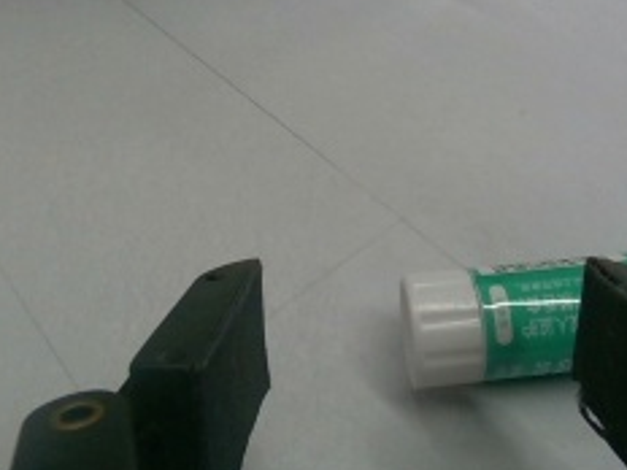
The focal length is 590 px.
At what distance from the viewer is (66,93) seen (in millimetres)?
217

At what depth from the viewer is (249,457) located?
0.422ft

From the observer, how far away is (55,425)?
6.6 centimetres

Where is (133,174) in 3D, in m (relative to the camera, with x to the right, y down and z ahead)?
(-0.055, -0.018, 0.188)

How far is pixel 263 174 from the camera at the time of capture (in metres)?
0.183

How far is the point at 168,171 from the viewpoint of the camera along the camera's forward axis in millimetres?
187

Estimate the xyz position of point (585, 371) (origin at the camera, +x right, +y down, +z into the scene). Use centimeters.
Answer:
(4.4, 2.2, 8.9)

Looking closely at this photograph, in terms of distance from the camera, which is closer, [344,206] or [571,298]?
[571,298]

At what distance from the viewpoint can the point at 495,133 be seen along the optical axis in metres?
0.184

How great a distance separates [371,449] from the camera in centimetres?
12.7

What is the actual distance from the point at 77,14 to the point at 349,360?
0.622ft

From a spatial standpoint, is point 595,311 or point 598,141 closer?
point 595,311

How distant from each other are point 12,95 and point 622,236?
20.6cm

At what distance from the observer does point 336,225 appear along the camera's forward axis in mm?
168

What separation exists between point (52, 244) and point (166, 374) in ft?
0.395

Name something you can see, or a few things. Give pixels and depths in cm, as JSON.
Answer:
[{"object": "green-and-white glue stick", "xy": [533, 322], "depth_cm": 11.6}]

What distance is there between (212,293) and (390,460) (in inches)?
2.49

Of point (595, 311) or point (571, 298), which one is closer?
point (595, 311)
